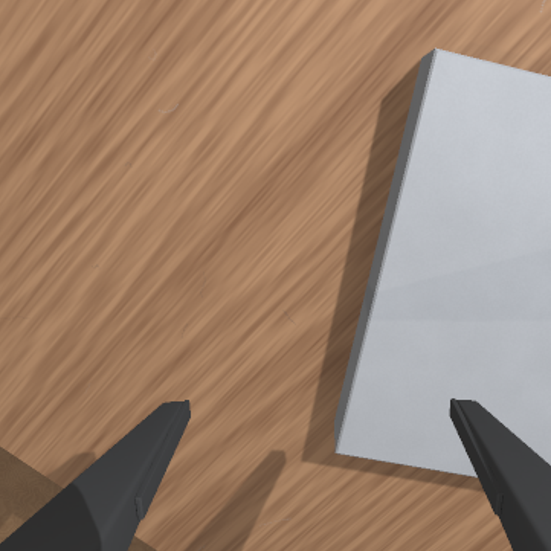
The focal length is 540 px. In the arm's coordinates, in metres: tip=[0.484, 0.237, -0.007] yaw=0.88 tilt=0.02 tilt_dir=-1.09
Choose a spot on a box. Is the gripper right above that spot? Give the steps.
Box: pixel (531, 264)
Spot straight below the gripper: (322, 299)
Offset right in the image ≈ 0.073 m
Offset up in the image ≈ 0.021 m
Image right, in the arm's axes = (cos(yaw), sin(yaw)) = (cos(0.88), sin(0.88)) = (0.637, 0.771)
Image up, in the arm's axes = (-sin(yaw), cos(yaw)) = (-0.771, 0.637)
Move = offset right × image right + offset up × image up = 0.073 × (0.637, 0.771) + 0.021 × (-0.771, 0.637) = (0.030, 0.070) m
Goal = tip + move = (0.484, 0.237) + (0.030, 0.070) = (0.514, 0.307) m
Length of the move = √(0.030² + 0.070²) = 0.076 m
Lined up (within 0.02 m)? 0.076 ≥ 0.02, so no
